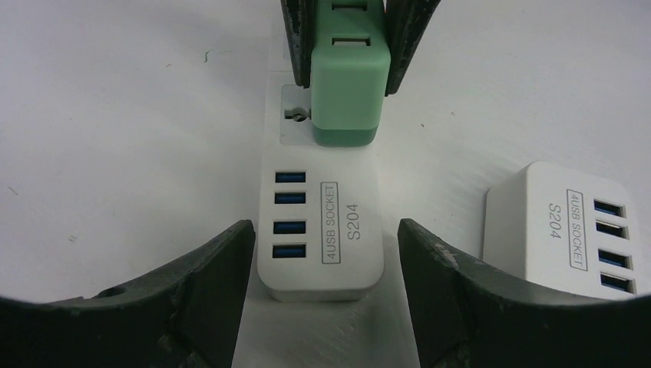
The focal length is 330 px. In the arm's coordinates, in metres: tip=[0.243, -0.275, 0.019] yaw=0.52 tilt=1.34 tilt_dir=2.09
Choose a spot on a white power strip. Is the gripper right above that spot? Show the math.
White power strip: at (319, 226)
Going straight down, the gripper lands at: (326, 226)
Gap right in the picture ≈ -0.003 m
Gap up in the picture ≈ -0.007 m
Picture right, in the arm's axes = (cos(yaw), sin(yaw)) = (cos(0.52), sin(0.52)) = (0.868, 0.497)
Picture up, in the arm's axes = (-sin(yaw), cos(yaw)) = (-0.497, 0.868)
Move = gap right × picture right + gap up × picture up = -0.003 × (0.868, 0.497) + (-0.007) × (-0.497, 0.868) = (0.001, -0.008) m
Goal = tip + move = (0.243, -0.275) + (0.001, -0.008) = (0.244, -0.283) m
Distance to move = √(0.001² + (-0.008)²) = 0.008 m
Lined up (within 0.02 m)? 0.008 < 0.02, so yes
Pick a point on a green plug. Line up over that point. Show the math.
Green plug: at (351, 55)
Going straight down, the gripper lands at: (326, 226)
Gap right in the picture ≈ 0.009 m
Gap up in the picture ≈ 0.033 m
Picture right, in the arm's axes = (cos(yaw), sin(yaw)) = (cos(0.52), sin(0.52)) = (0.868, 0.497)
Picture up, in the arm's axes = (-sin(yaw), cos(yaw)) = (-0.497, 0.868)
Move = gap right × picture right + gap up × picture up = 0.009 × (0.868, 0.497) + 0.033 × (-0.497, 0.868) = (-0.009, 0.033) m
Goal = tip + move = (0.243, -0.275) + (-0.009, 0.033) = (0.234, -0.242) m
Distance to move = √((-0.009)² + 0.033²) = 0.034 m
Lined up already (within 0.02 m)? 0.034 ≥ 0.02, so no
